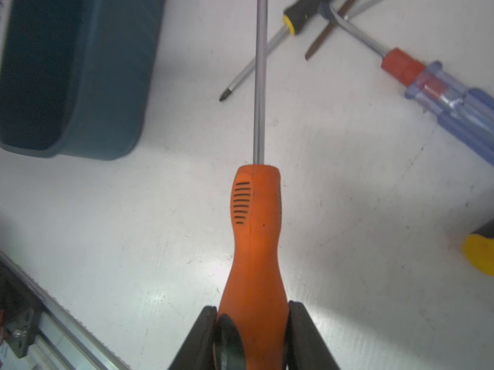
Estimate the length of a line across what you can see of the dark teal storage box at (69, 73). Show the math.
Actual size ≈ 15.5 cm
Edge pixels: (1, 63), (149, 85)
Size in pixels = √((149 - 1)² + (85 - 63)²) = 150 px
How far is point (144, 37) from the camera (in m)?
0.20
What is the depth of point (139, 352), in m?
0.20
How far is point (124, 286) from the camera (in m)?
0.21
